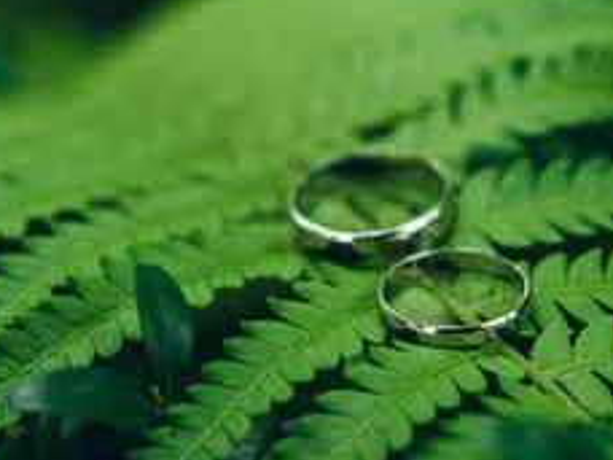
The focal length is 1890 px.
How long is the wedding ring at x=353, y=186, measured along its longest visible side? A rough figure will do.
Answer: 23 millimeters.
Say which is nearer to the lens: the green fern leaf at x=38, y=286 or the wedding ring at x=353, y=186.
Answer: The green fern leaf.
Depth estimate for the fern leaflet at x=68, y=348, please. A rough figure will do.
Answer: 218 millimeters.
